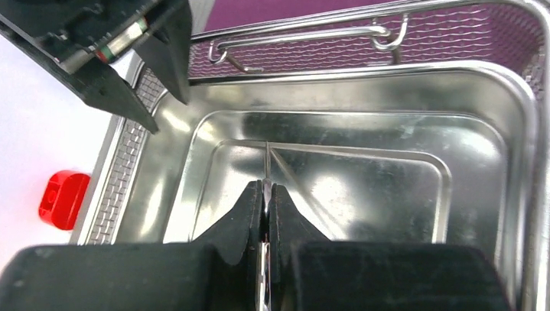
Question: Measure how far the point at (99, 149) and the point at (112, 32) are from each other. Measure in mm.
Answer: 279 mm.

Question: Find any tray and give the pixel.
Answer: (436, 96)

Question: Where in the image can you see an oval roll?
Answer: No oval roll in this image.

